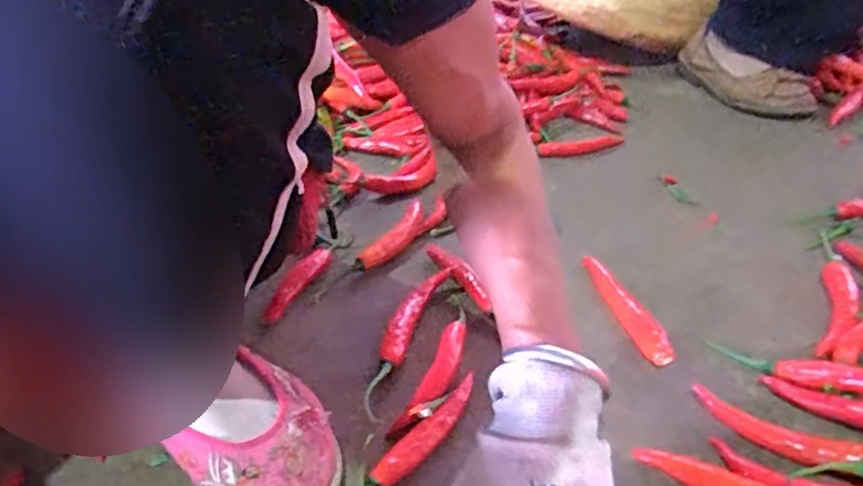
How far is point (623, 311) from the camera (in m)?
0.537
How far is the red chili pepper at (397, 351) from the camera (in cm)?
53.2
